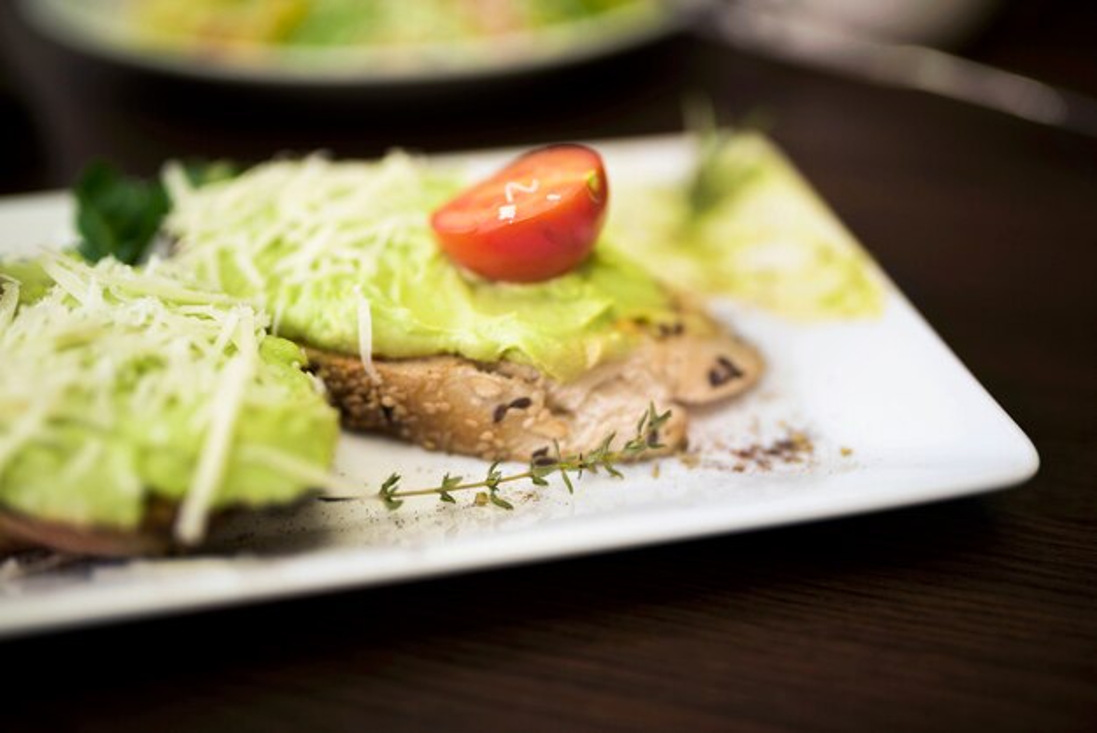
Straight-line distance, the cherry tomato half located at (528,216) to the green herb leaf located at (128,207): 8.9 cm.
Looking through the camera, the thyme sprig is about 25.0 cm away.
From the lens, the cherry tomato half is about 25.2 cm away.
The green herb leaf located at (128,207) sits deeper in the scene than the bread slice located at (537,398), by 3.9 cm.
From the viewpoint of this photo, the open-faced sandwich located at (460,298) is 25.8 cm away.
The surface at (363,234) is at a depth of 25.9 cm.
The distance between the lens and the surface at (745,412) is 26.7 cm.
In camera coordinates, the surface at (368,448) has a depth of 26.1 cm.
